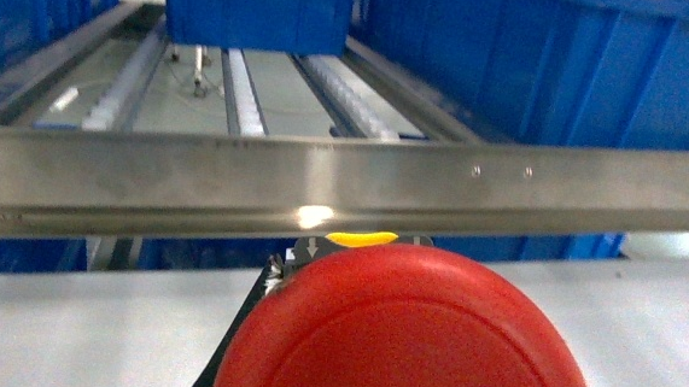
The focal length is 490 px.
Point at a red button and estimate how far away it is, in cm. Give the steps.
Pixel: (404, 349)
Edges: (231, 342), (564, 342)
Size in pixels = 564 - 231 = 333 px
Real size ≈ 5.0 cm
Depth = focal length × real size / size in pixels = 490 × 5.0 / 333 = 7.4 cm
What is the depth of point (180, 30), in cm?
82.8
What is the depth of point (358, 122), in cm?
58.1
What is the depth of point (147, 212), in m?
0.41
